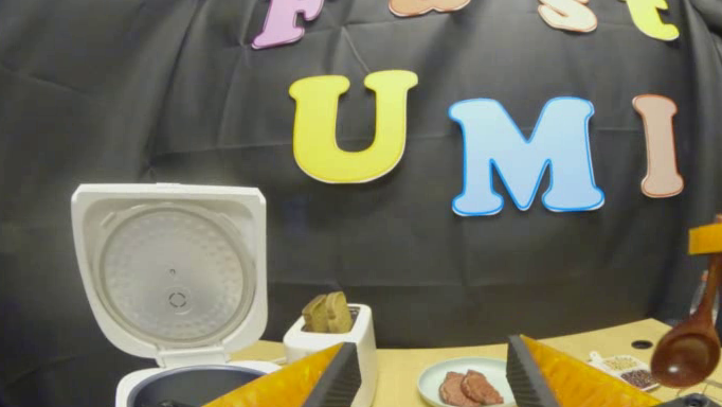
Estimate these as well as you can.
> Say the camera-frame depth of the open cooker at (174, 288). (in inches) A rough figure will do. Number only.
15
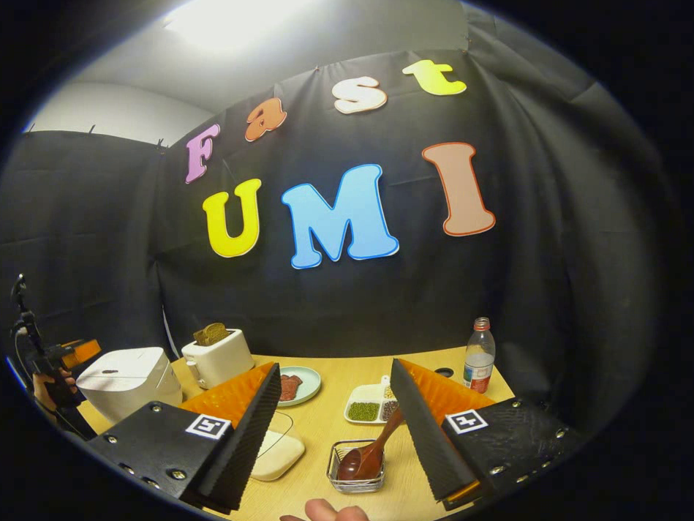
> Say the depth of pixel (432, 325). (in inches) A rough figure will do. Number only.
24
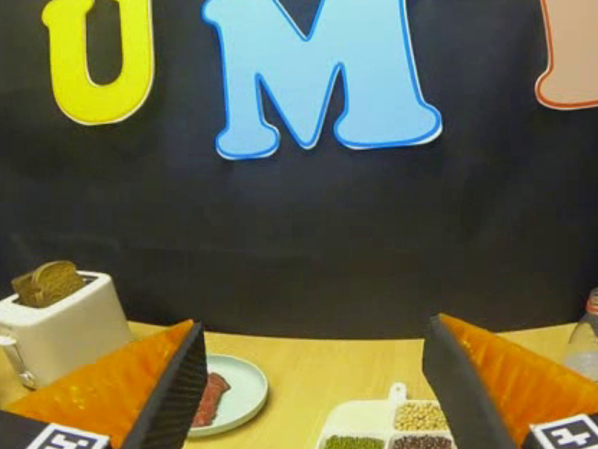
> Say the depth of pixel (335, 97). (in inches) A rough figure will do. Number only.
24
